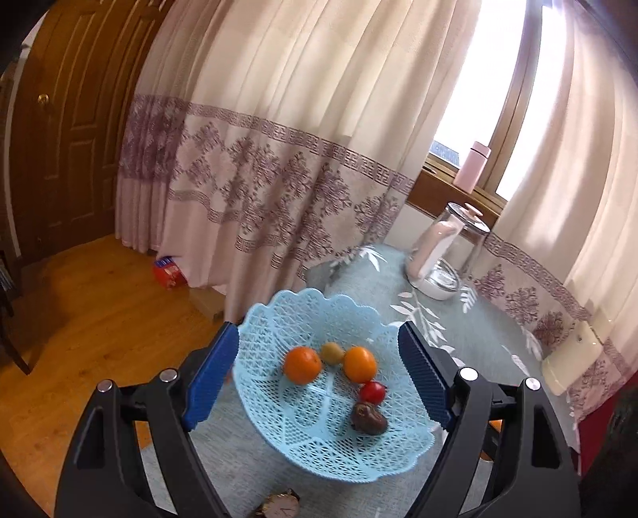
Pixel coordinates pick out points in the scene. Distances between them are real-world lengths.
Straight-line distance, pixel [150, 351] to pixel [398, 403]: 1.03 m.
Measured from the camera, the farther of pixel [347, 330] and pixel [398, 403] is pixel [347, 330].
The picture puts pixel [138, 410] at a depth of 0.06 m.
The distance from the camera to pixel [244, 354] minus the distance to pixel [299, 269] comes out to -0.65 m.
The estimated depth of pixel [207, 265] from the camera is 1.05 m.
